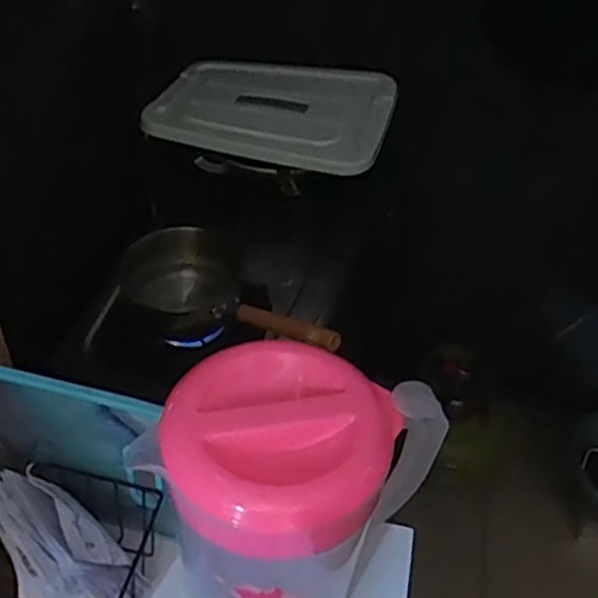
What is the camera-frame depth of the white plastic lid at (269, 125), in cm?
115.7
